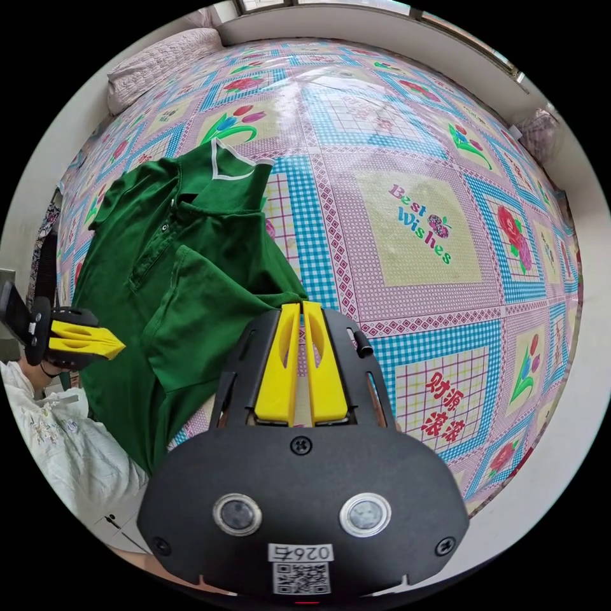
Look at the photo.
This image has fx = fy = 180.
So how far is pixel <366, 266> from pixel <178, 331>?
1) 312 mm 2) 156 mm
1)
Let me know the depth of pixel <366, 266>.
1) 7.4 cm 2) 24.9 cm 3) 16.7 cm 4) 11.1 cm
2)
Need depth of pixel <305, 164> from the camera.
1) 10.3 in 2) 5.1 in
1)
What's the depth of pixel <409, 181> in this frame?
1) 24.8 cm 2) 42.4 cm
1)
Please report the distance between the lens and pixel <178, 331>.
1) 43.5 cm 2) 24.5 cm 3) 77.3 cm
2)
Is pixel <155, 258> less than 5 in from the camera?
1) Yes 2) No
2)
